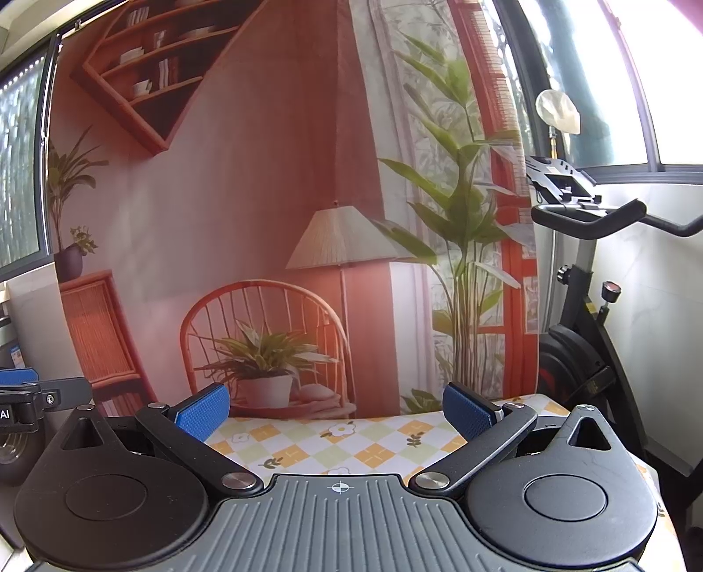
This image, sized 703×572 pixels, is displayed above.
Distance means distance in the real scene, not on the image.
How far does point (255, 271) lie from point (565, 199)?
0.761 meters

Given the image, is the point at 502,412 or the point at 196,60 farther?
the point at 196,60

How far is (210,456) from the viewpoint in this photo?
0.214 feet

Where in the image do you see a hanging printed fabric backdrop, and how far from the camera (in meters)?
[263,198], 0.667 meters

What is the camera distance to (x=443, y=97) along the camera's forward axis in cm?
63.4

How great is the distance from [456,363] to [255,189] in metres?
0.634

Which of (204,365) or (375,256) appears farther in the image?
(204,365)

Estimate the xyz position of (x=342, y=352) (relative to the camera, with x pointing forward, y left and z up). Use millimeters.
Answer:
(784, -15, -111)

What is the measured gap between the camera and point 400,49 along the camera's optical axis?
1.963ft

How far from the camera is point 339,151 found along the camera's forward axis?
25.70 inches

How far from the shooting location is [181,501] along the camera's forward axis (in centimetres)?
4.7

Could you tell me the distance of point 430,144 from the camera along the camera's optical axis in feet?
2.171

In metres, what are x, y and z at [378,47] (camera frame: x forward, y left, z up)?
(0.596, -0.100, 0.613)

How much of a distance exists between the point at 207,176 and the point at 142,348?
46.3 cm

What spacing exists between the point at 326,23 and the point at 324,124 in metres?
0.288

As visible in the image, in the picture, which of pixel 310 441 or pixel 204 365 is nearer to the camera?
pixel 310 441

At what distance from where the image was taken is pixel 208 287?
0.707 m

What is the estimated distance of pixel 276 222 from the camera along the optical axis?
2.238ft
